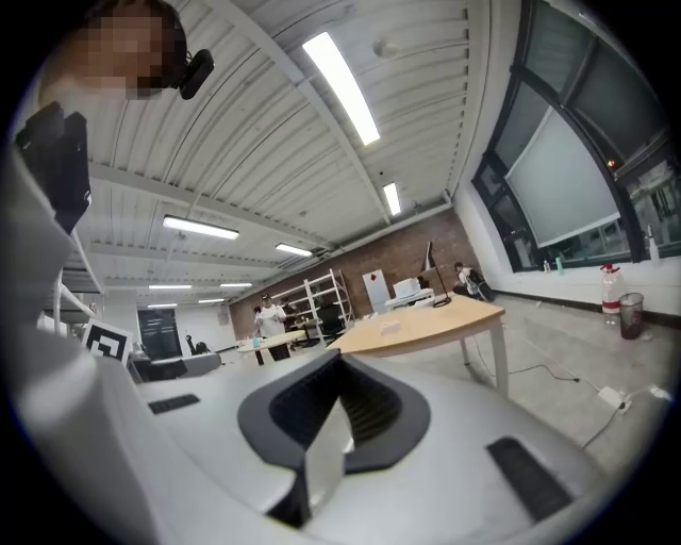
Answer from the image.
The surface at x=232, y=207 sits 220.2 centimeters from the camera.
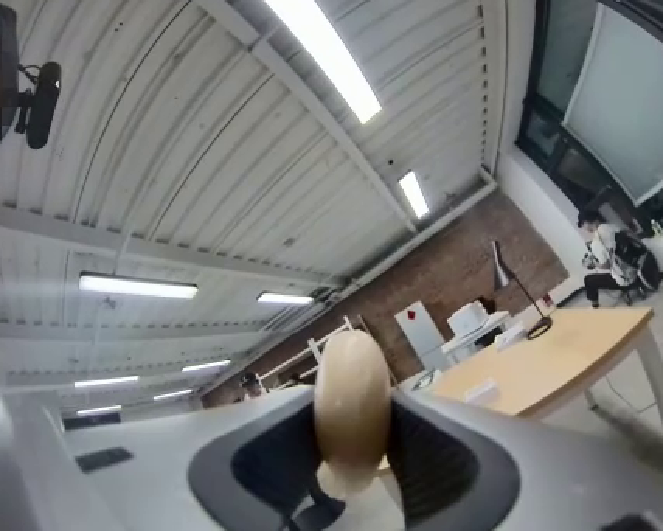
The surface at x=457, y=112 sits 230.1 centimeters from the camera.
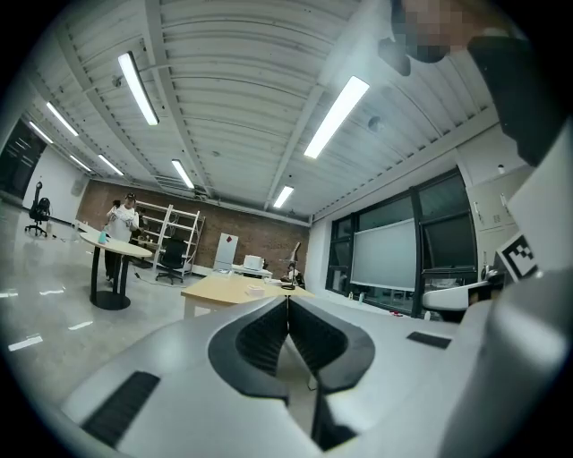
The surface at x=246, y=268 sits 255.0 centimeters from the camera.
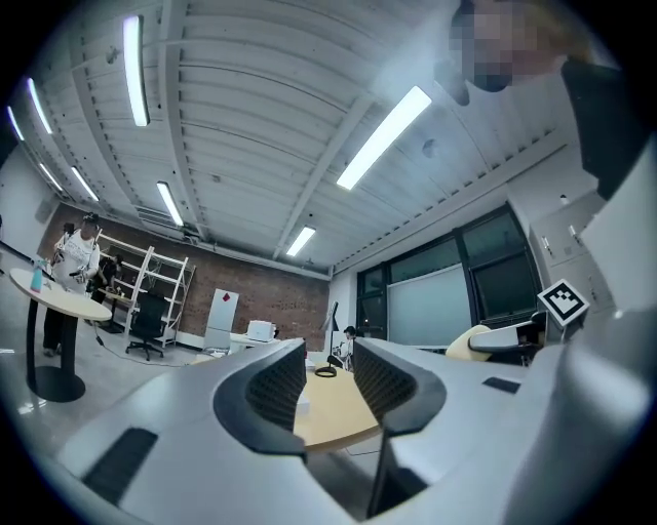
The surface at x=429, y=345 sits 210.3 centimeters from the camera.
